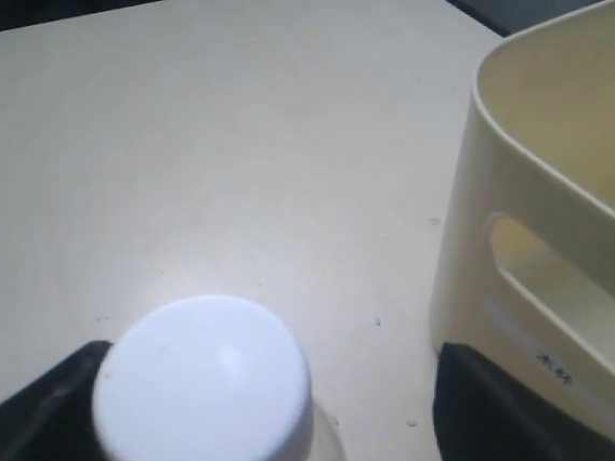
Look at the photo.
Give me the side offset to the white cap, measured from the fingertips. Give it in mm. Roughly is fine. Say it as you would aloud. Answer: Left: twelve millimetres.
